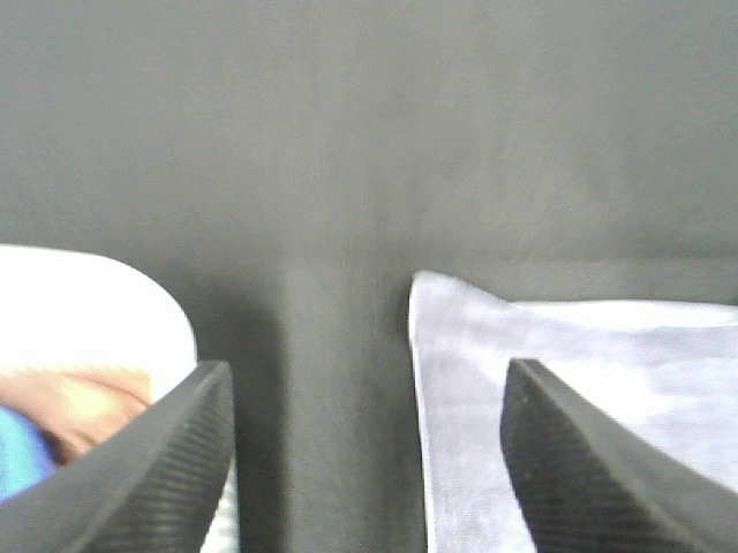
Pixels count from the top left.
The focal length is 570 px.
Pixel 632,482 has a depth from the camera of 2.9 inches.
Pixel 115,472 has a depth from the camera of 3.0 inches.
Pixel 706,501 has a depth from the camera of 2.7 inches.
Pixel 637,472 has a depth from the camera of 3.0 inches.
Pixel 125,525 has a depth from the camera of 2.7 inches.
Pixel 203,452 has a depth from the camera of 3.9 inches.
